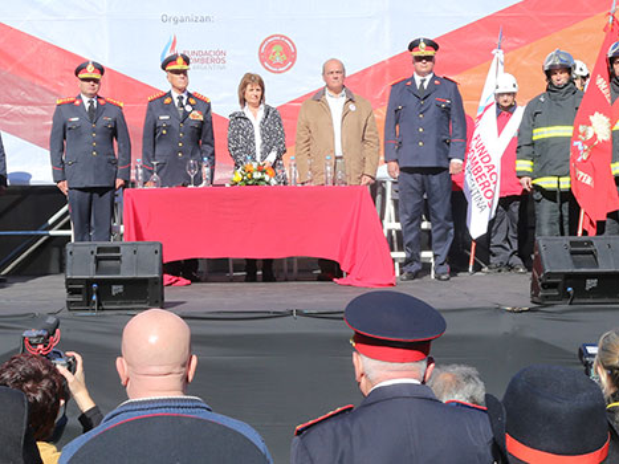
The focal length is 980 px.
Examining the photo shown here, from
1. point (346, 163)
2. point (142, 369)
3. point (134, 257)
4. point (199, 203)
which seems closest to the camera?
point (142, 369)

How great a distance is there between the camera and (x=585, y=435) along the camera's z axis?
2465 mm

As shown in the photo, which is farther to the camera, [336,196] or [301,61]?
[301,61]

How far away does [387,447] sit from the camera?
7.97 feet

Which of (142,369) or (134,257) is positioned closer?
(142,369)

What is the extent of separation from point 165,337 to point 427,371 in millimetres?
826

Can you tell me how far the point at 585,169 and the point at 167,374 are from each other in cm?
602

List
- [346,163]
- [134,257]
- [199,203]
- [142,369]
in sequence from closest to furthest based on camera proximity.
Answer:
1. [142,369]
2. [134,257]
3. [199,203]
4. [346,163]

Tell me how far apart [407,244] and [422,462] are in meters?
5.97

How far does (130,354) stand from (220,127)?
8.23 meters

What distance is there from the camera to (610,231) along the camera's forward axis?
7955 millimetres

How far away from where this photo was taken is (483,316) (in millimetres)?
5883

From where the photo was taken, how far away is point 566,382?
8.24 feet

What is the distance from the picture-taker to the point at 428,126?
825 centimetres

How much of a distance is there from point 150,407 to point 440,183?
650 centimetres

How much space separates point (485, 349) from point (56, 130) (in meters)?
4.57

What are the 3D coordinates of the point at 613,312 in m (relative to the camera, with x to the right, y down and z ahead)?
(1.80, 0.48, 5.97)

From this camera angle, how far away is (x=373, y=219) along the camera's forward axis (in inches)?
293

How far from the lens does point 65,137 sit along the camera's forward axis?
8.65 meters

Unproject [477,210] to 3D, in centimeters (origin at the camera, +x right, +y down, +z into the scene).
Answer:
(147, -19, 871)

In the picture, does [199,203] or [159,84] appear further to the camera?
[159,84]

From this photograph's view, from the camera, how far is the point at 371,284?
7460 millimetres

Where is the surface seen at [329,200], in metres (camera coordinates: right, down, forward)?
(0.15, -0.24, 7.59)
